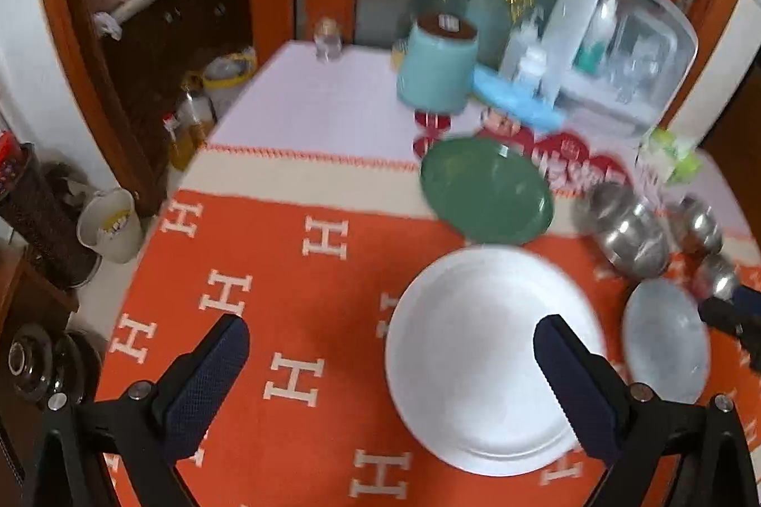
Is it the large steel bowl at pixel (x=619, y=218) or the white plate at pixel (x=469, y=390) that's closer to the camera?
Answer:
The white plate is closest.
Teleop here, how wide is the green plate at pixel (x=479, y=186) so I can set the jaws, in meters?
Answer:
It measures about 0.173 m.
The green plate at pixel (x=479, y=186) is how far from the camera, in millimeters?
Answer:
Approximately 421 mm.
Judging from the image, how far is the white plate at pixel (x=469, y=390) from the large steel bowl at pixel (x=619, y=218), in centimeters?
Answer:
They're about 31.9 cm apart.
